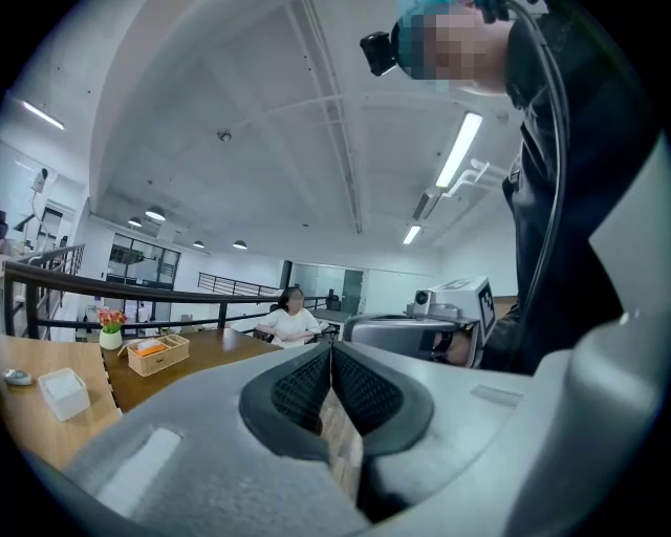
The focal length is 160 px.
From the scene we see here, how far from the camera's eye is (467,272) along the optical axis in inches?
143.74

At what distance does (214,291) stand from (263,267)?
3.035 m

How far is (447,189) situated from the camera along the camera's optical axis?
207.1cm

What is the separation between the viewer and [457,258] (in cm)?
413.9

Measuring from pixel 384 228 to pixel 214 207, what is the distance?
20.195 ft

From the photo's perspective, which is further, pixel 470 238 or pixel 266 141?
pixel 470 238

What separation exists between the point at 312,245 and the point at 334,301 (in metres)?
2.426

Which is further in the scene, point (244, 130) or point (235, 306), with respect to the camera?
point (235, 306)

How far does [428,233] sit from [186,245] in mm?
10286

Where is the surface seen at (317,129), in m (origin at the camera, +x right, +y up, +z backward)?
(-0.258, 2.195, -2.071)

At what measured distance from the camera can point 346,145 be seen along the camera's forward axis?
2.095m

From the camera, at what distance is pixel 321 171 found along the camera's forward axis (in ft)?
10.102

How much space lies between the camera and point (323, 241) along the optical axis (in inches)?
239.31

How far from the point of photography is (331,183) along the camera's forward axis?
3427 millimetres

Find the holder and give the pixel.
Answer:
(64, 393)

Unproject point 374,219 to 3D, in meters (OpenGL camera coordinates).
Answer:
(1.295, 1.447, -4.742)

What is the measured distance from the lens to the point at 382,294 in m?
5.430

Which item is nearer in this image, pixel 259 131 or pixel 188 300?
pixel 188 300
